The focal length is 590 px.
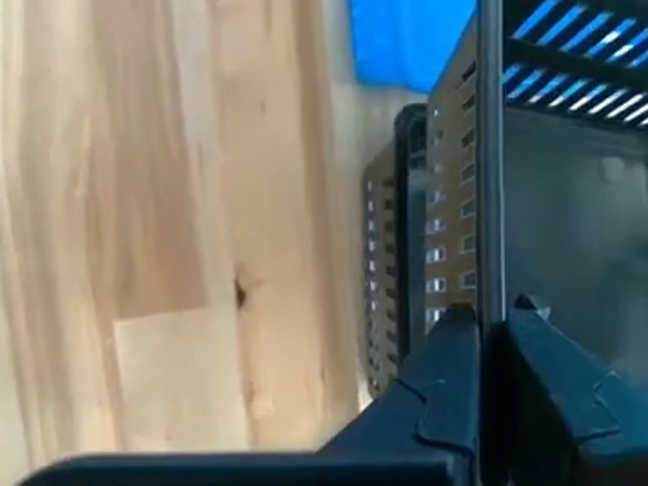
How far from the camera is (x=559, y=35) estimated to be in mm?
142

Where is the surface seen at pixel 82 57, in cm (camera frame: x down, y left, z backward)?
(-6.8, 8.6, -23.0)

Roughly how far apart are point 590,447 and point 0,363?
0.218 m

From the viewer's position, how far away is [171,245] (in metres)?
0.245

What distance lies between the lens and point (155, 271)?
24.3 centimetres

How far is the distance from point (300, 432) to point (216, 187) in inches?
4.48

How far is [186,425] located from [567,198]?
17.3cm

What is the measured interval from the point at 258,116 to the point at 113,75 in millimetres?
56

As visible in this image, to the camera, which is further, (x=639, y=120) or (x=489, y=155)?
(x=639, y=120)

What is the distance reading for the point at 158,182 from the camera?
0.795ft

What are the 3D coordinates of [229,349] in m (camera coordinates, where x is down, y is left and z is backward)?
(0.044, 0.038, -0.256)

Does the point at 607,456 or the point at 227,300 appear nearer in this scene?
the point at 607,456

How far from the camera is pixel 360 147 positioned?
0.275 meters

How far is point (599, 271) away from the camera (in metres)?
0.184

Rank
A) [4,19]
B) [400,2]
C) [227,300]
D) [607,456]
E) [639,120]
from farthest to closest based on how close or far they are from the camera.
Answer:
[400,2] → [227,300] → [4,19] → [639,120] → [607,456]

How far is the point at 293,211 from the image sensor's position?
0.264 meters

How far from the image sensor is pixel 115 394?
0.788ft

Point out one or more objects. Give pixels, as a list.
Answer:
- dark mesh wall (402,263)
